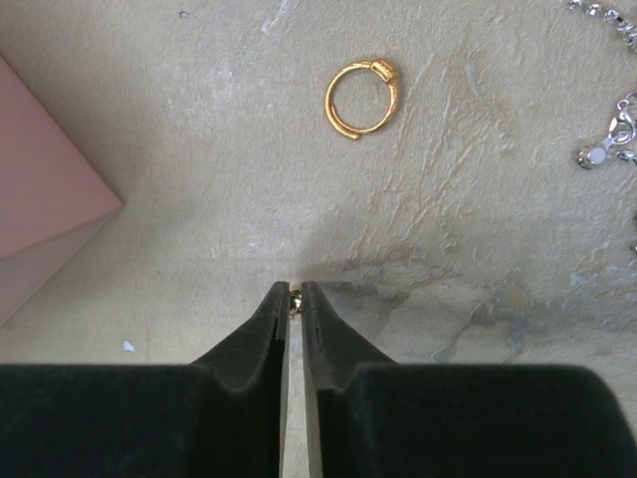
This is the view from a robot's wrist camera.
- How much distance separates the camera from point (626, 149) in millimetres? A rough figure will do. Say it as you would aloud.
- One hundred twenty-two millimetres.
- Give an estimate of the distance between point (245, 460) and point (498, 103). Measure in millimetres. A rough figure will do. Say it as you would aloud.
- One hundred seventeen millimetres.
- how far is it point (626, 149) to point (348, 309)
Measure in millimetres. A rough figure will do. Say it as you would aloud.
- Ninety-seven millimetres.
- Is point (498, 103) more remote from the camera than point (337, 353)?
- Yep.
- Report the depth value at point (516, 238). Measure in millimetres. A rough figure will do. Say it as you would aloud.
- One hundred thirty-eight millimetres.
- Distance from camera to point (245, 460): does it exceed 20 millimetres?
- Yep.
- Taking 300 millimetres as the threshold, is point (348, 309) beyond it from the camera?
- Nope.
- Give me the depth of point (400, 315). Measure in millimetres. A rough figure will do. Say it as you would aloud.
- One hundred fifty-six millimetres.
